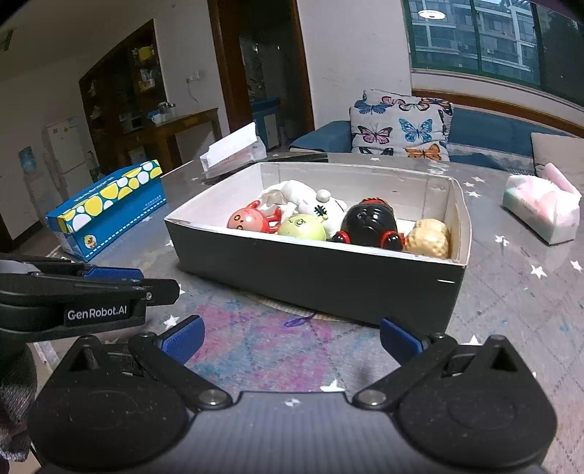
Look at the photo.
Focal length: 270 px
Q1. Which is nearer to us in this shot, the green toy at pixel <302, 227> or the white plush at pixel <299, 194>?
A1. Going with the green toy.

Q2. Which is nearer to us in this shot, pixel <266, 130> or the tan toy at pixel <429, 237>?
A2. Going with the tan toy at pixel <429, 237>.

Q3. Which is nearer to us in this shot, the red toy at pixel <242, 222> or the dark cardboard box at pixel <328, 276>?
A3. Going with the dark cardboard box.

